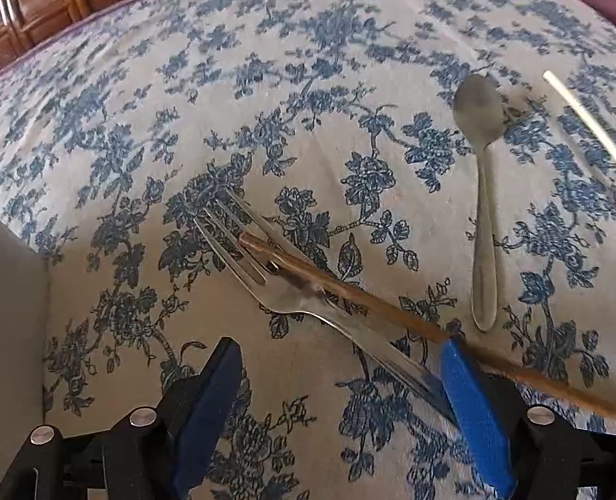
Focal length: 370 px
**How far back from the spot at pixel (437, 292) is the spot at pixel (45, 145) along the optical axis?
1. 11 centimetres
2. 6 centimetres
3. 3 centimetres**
1

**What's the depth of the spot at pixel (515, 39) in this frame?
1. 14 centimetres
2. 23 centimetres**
2

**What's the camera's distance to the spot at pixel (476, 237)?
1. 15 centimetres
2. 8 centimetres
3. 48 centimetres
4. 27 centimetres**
1

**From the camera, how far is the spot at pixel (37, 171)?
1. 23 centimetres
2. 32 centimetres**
1

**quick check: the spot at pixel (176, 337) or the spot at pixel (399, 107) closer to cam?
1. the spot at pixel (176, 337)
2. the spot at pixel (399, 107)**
1

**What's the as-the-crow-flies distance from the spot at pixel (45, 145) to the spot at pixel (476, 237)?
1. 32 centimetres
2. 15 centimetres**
1

